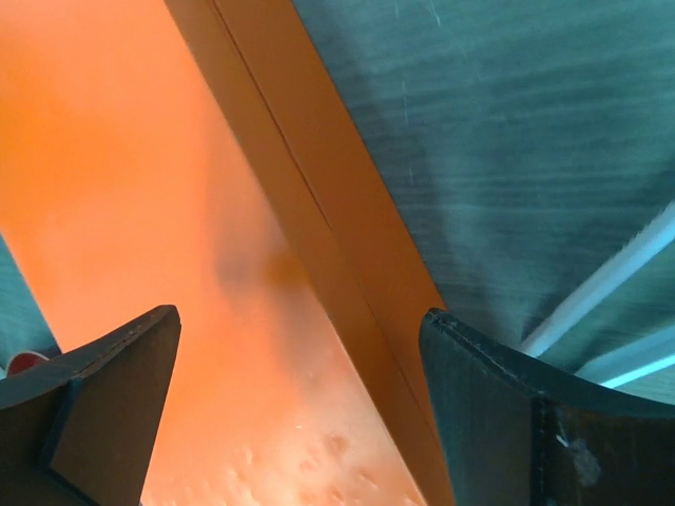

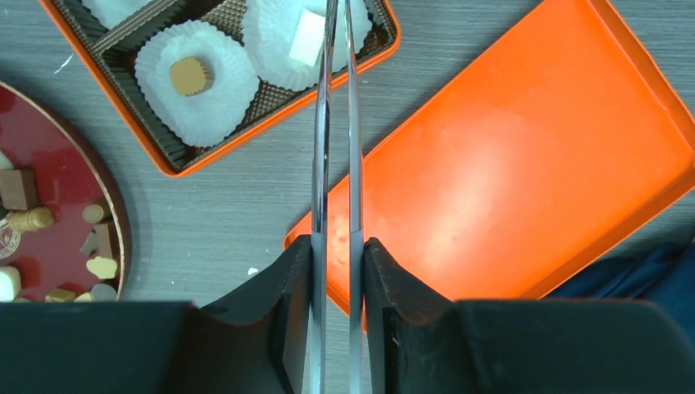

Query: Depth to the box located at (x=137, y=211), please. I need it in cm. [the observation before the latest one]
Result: 17.8 centimetres
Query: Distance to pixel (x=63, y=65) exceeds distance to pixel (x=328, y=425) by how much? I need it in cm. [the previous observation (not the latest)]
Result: 3.0 centimetres
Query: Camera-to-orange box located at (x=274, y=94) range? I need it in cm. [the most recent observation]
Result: 27.9 centimetres
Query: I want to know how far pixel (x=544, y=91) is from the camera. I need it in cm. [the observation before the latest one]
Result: 15.4 centimetres
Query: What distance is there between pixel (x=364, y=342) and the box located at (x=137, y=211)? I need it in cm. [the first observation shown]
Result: 10.5 centimetres
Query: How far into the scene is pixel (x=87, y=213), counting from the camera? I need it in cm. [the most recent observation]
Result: 31.4 centimetres
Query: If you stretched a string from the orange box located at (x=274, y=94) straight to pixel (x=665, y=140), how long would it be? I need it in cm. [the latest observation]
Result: 33.0 centimetres
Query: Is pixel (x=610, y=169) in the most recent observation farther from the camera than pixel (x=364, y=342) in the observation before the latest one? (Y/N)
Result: Y
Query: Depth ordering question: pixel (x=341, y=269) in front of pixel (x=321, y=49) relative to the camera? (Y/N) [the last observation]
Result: N
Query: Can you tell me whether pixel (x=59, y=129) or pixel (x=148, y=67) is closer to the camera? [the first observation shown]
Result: pixel (x=148, y=67)
